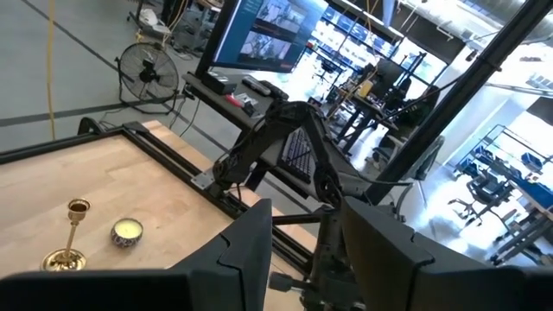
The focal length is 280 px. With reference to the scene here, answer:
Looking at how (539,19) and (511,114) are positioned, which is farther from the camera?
(511,114)

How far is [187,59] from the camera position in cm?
443.5

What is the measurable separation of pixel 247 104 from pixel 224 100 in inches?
3.93

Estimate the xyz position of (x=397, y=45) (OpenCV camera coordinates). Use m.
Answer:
(2.064, -1.957, 4.815)

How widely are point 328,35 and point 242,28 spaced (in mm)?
4389

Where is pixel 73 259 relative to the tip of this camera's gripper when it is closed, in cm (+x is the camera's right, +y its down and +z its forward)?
(-39.9, 17.3, 41.5)

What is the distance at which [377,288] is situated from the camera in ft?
0.252

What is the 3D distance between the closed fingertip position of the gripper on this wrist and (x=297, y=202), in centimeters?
272.3

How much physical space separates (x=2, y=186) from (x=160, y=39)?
14.247 ft

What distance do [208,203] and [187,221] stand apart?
0.109m

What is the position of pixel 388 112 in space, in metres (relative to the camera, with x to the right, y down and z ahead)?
(1.395, -0.579, 3.552)

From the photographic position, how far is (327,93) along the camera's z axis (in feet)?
15.324

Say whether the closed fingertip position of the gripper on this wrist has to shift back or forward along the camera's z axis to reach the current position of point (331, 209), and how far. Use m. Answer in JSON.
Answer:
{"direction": "forward", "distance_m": 0.348}

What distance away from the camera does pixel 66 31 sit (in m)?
3.102

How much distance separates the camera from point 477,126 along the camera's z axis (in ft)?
16.528

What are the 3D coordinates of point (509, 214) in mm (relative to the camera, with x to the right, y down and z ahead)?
(3720, 912, 4460)

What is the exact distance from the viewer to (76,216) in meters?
0.447

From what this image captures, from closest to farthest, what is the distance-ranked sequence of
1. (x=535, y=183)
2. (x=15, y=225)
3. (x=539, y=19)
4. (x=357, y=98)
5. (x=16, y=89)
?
(x=539, y=19), (x=15, y=225), (x=16, y=89), (x=357, y=98), (x=535, y=183)

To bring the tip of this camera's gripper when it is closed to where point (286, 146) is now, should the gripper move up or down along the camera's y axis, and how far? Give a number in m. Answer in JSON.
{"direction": "up", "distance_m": 0.070}

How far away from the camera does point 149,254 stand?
2.033 feet

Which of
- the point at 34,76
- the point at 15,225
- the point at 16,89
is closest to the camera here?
the point at 15,225

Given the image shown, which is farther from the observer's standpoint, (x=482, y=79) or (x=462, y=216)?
(x=462, y=216)

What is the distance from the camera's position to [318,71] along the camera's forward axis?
5042 mm

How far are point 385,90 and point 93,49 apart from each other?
11.253 ft

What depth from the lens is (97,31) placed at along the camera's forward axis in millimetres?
3472

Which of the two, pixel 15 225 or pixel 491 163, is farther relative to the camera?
pixel 491 163

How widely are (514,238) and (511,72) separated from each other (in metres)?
2.671
